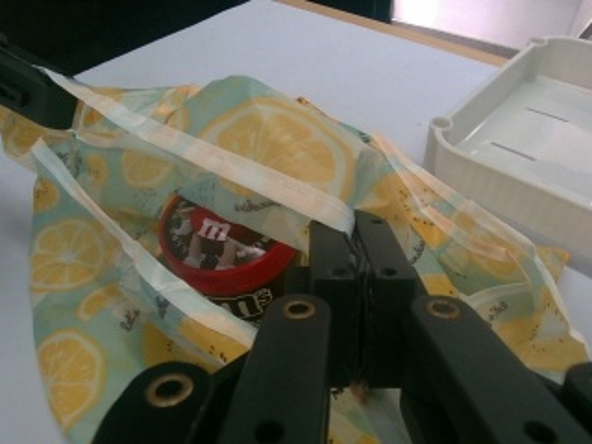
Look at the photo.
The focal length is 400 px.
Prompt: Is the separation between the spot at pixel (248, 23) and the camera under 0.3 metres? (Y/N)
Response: N

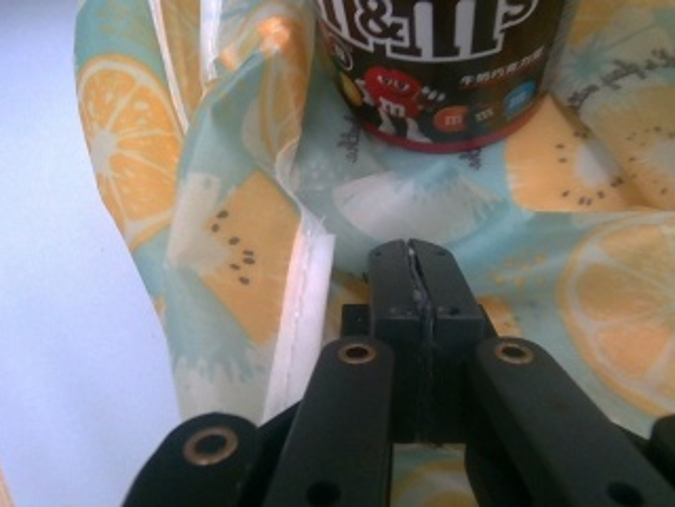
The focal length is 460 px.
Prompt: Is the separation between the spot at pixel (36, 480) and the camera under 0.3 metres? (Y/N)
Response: Y

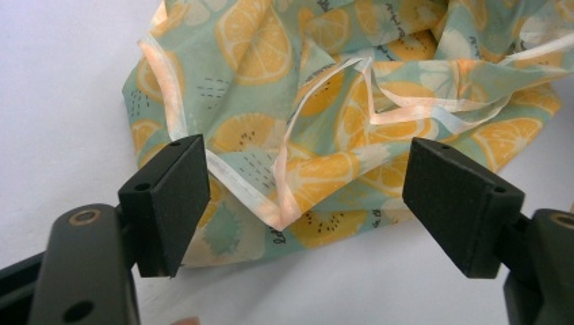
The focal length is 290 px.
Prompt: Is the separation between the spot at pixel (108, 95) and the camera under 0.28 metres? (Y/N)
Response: Y

